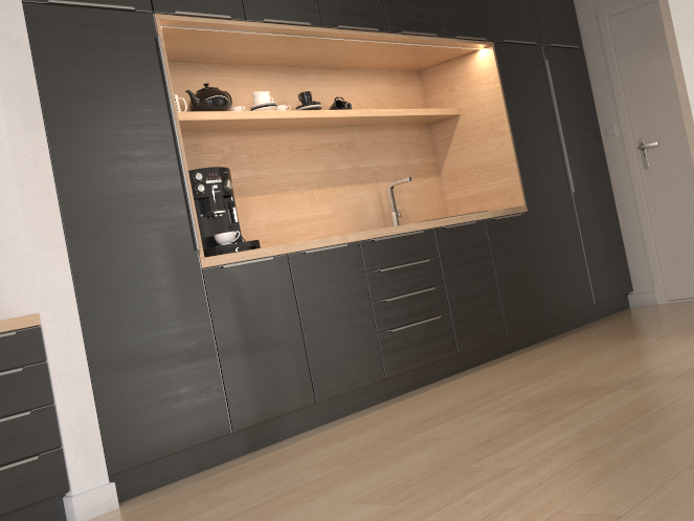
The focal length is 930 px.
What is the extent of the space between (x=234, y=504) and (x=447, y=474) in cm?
72

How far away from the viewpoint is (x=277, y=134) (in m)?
5.13

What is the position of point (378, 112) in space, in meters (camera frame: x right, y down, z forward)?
(0.18, -0.86, 5.40)

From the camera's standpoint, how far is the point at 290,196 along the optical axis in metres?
5.13

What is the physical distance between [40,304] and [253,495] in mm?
1012

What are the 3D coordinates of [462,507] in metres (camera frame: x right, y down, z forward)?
(0.31, 0.67, 2.57)

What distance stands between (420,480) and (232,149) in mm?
2450

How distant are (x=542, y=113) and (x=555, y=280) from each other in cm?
111

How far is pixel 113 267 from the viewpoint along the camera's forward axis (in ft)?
11.7

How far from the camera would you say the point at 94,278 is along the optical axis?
11.5ft

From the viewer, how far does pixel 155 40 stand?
385cm

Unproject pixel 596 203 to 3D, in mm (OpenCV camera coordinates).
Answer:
(1740, -396, 6469)

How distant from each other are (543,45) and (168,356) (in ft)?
12.4

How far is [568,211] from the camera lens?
618cm

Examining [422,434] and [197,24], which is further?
[197,24]

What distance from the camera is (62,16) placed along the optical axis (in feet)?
11.6

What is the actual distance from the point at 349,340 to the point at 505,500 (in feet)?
6.43

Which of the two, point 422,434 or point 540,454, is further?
point 422,434

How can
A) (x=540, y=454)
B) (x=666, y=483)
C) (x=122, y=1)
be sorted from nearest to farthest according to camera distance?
(x=666, y=483), (x=540, y=454), (x=122, y=1)

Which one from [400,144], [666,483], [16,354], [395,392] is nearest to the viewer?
[666,483]

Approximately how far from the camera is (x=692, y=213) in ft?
20.8

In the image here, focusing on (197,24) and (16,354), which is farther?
(197,24)

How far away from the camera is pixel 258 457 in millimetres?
3850
